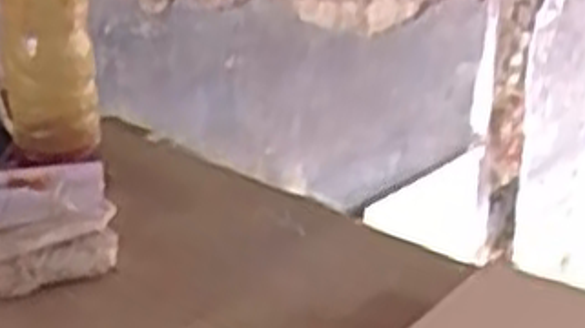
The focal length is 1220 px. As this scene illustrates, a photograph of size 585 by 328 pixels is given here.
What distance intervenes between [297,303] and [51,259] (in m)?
0.20

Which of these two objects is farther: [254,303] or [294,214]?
[294,214]

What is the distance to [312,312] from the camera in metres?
0.98

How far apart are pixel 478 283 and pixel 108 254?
12.07 inches

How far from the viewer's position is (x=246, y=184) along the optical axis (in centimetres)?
119.8

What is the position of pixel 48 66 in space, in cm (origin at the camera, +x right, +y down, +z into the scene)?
(-23.4, -9.3, 116.2)

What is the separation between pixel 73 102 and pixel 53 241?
21.4 centimetres

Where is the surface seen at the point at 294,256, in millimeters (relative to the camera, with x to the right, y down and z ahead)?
(1, 79, 1065)

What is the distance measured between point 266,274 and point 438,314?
0.21m

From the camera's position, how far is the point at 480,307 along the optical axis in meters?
0.87

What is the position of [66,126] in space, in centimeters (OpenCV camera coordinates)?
(-21.7, -3.6, 116.7)

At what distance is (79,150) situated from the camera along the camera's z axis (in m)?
1.16

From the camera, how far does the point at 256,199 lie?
1.16 meters

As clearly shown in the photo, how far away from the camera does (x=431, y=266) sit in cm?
101.9

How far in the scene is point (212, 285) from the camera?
1.03 metres

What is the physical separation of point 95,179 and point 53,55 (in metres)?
0.14

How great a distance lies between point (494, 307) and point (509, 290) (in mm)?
37

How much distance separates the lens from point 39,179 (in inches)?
42.82

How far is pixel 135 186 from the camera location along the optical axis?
3.799 ft

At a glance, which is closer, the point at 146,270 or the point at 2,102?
the point at 146,270
